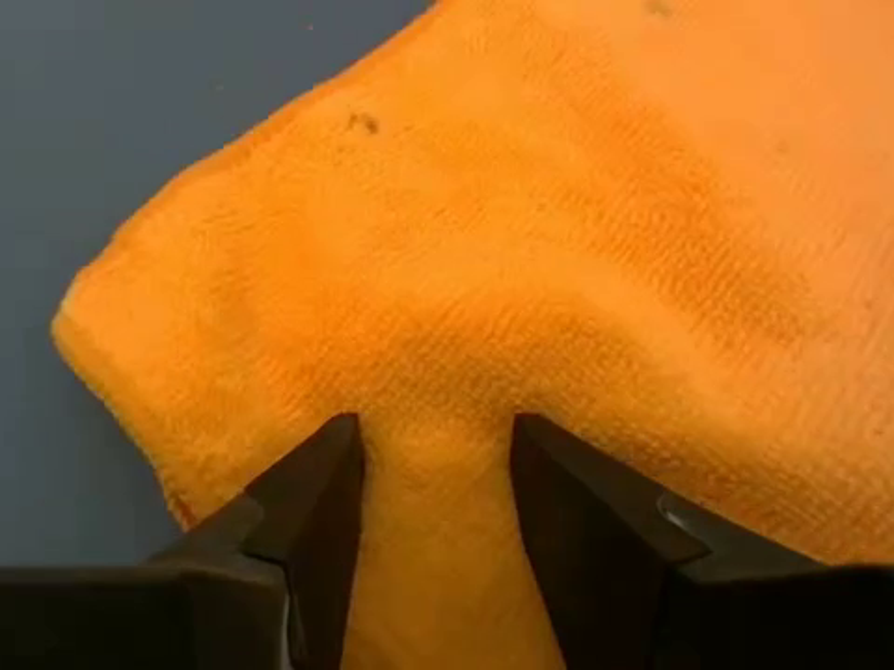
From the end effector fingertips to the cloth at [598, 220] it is 5.3 centimeters.
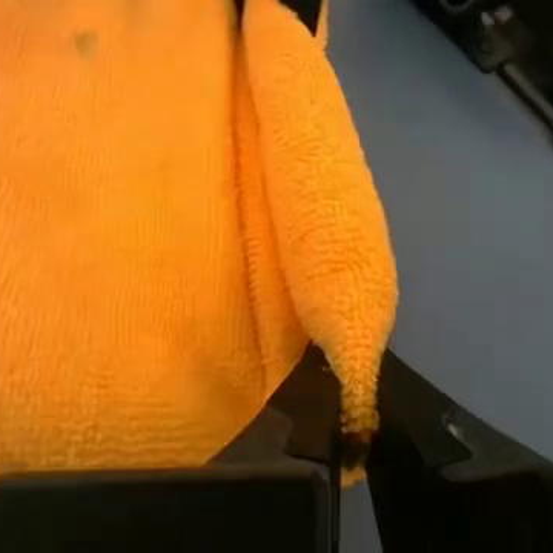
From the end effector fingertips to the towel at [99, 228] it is 7.3 centimeters.
